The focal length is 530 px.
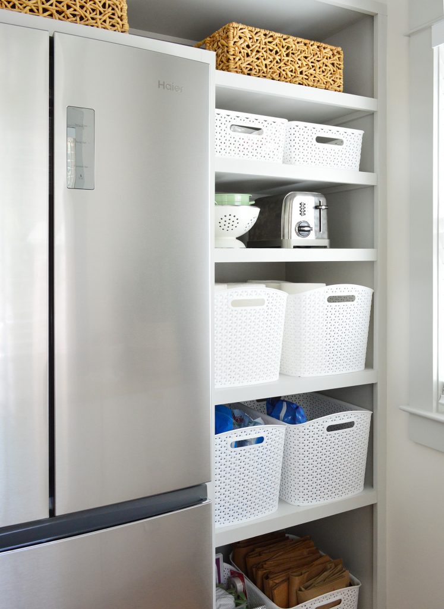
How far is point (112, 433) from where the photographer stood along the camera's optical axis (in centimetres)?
111

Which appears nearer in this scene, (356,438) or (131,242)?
(131,242)

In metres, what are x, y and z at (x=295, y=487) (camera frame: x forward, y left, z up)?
(1.56, -0.21, -0.54)

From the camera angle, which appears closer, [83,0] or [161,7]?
[83,0]

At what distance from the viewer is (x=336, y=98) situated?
5.14 feet

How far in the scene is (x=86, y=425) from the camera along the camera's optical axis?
1.08 meters

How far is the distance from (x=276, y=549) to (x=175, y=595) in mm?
707

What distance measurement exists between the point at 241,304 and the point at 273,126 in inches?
19.7

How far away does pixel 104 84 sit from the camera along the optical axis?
108 cm

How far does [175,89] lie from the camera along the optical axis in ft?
3.80

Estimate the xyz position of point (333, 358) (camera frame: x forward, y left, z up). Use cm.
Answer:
(159, -33, -16)

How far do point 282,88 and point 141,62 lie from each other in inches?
19.5

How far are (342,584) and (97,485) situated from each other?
97 cm

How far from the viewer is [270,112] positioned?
166cm

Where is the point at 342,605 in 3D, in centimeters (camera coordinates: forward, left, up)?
(164, -37, -93)

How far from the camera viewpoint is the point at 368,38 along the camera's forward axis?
166 cm

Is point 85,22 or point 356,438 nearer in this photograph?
point 85,22

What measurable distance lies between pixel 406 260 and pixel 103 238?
94cm

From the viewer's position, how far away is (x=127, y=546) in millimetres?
1138

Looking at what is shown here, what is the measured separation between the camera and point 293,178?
1503 millimetres

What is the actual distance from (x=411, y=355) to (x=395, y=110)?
74 centimetres
